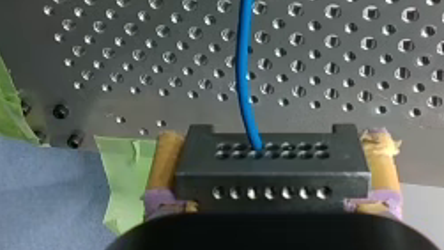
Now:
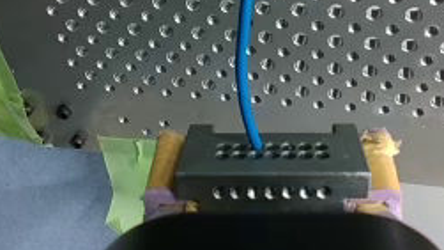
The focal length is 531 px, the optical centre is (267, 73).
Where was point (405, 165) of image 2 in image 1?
[405, 165]
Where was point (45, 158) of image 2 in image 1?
[42, 158]
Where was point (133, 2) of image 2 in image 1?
[130, 2]
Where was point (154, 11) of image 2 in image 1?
[151, 11]
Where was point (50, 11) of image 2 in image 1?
[47, 11]
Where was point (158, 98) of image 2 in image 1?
[155, 98]
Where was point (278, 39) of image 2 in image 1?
[275, 39]
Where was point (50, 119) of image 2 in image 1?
[47, 119]
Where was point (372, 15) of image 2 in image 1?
[368, 15]
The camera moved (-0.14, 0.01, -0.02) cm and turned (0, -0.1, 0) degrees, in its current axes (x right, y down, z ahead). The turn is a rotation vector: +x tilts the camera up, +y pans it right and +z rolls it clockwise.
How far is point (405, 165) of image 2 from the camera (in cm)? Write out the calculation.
Same point in image 1: (405, 165)
Lens distortion: small
Without the rotation = (405, 165) rotated by (0, 0.1, 0) degrees = (406, 165)
Disparity in x = 406 - 405 = 1 px, too small to triangulate
Estimated depth: about 35.3 cm
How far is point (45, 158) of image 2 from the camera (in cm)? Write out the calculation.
Same point in image 1: (42, 158)
Lens distortion: small
Without the rotation = (42, 158) rotated by (0, 0.1, 0) degrees = (43, 158)
Disparity in x = 43 - 45 = -2 px, too small to triangulate
Estimated depth: about 44.8 cm
